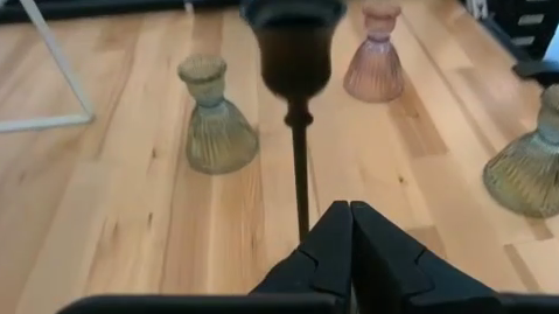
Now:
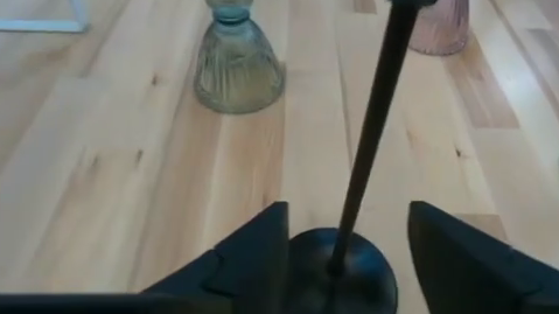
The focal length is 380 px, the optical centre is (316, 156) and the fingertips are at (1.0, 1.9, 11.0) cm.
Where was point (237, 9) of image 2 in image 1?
[214, 96]
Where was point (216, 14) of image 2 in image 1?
[198, 101]
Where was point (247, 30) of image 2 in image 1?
[224, 108]
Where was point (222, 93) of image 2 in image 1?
[210, 159]
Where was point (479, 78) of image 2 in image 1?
[415, 116]
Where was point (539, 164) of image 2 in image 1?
[466, 180]
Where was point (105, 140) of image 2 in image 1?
[121, 209]
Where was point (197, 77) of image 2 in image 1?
[188, 148]
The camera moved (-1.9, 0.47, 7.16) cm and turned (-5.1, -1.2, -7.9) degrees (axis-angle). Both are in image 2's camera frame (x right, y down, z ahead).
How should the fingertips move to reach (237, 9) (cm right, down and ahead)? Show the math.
Same point in image 1: (214, 96)
Lens distortion: small
Corrected for the turn = (214, 96) rotated by (5.1, 1.2, 7.9) degrees = (232, 48)
Disparity in y = 48 - 9 = 39 px
Pixels from centre = 48 - 156 = -108 px
Depth = (focal length × move down - pixels from centre × move ahead) / disparity = (380 × 0.47 - (-108) × 7.16) / 39 = (178.6 - (-773.28)) / 39 = 951.88 / 39 = 24.4 cm
Right of the camera = (x - centre x) × depth / focal length = (237 - 316) × 24.4 / 380 = -5.1 cm
Down from the camera = (y - centre y) × depth / focal length = (9 - 156) × 24.4 / 380 = -9.4 cm
Offset = (right, down, depth) - fingertips = (-5.1, -9.4, 24.4) - (1.0, 1.9, 11.0) = (-6.1, -11.3, 13.4) cm
Would closing now pinch that exact spot? no
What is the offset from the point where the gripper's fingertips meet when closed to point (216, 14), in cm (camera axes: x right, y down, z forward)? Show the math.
Same point in image 1: (198, 101)
Lens distortion: small
Corrected for the turn = (198, 101) rotated by (5.1, 1.2, 7.9) degrees = (216, 51)
Disparity in y = 51 - 14 = 37 px
Pixels from centre = 51 - 156 = -105 px
Depth = (focal length × move down - pixels from centre × move ahead) / disparity = (380 × 0.47 - (-105) × 7.16) / 37 = (178.6 - (-751.8)) / 37 = 930.4 / 37 = 25.1 cm
Right of the camera = (x - centre x) × depth / focal length = (216 - 316) × 25.1 / 380 = -6.6 cm
Down from the camera = (y - centre y) × depth / focal length = (14 - 156) × 25.1 / 380 = -9.4 cm
Offset = (right, down, depth) - fingertips = (-6.6, -9.4, 25.1) - (1.0, 1.9, 11.0) = (-7.6, -11.3, 14.1) cm
Would closing now pinch that exact spot? no
